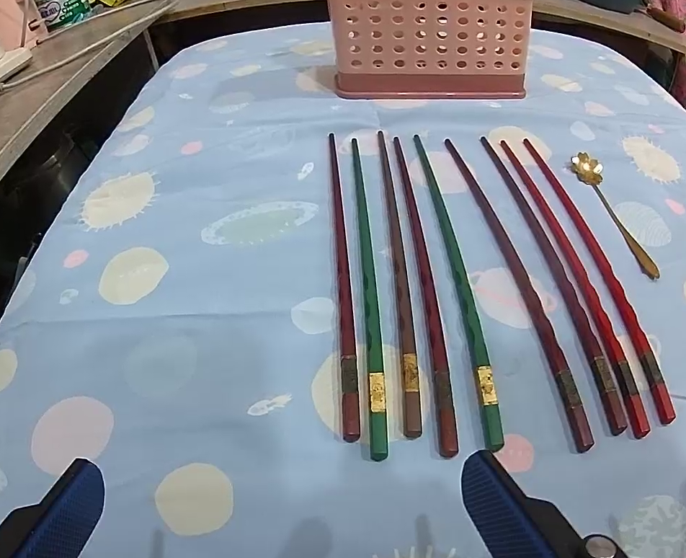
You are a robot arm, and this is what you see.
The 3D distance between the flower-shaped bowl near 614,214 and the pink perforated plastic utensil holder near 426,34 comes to twenty-one centimetres.
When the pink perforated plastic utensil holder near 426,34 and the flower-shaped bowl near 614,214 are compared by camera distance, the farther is the pink perforated plastic utensil holder.
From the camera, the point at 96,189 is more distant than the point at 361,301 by nine centimetres.
